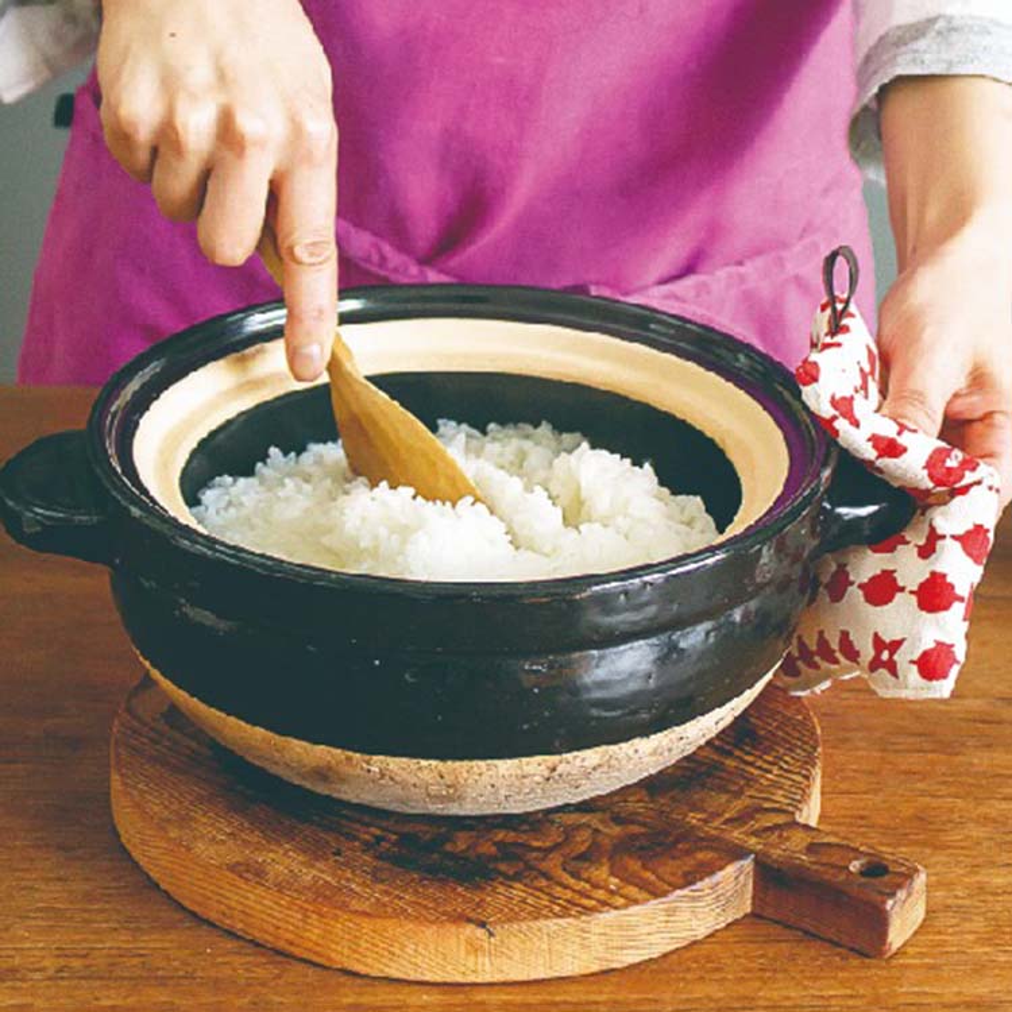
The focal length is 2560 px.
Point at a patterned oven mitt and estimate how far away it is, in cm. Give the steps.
Position in the image: (910, 567)
Edges: (845, 247), (906, 696)
Apparent size = sqrt((906 - 845)^2 + (696 - 247)^2) = 453 px
Real size ≈ 15.4 cm
Depth = focal length * real size / apparent size = 2560 * 15.4 / 453 = 87.0 cm
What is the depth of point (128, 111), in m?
0.879
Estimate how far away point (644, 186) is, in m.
1.132
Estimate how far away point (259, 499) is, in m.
0.895
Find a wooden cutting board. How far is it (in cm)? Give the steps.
Position in the image: (509, 861)
Edges: (124, 841), (920, 875)
Apparent size = sqrt((920 - 124)^2 + (875 - 841)^2) = 797 px
Real size ≈ 25.4 cm
Depth = focal length * real size / apparent size = 2560 * 25.4 / 797 = 81.6 cm
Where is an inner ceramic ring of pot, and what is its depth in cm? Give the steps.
Position in the image: (479, 393)
Edges: (155, 404), (776, 425)
Apparent size = sqrt((776 - 155)^2 + (425 - 404)^2) = 621 px
Real size ≈ 22.5 cm
Depth = focal length * real size / apparent size = 2560 * 22.5 / 621 = 92.8 cm
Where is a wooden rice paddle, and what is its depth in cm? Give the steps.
Position in the image: (381, 424)
Edges: (259, 243), (440, 499)
Apparent size = sqrt((440 - 259)^2 + (499 - 243)^2) = 314 px
Real size ≈ 11.1 cm
Depth = focal length * real size / apparent size = 2560 * 11.1 / 314 = 90.5 cm
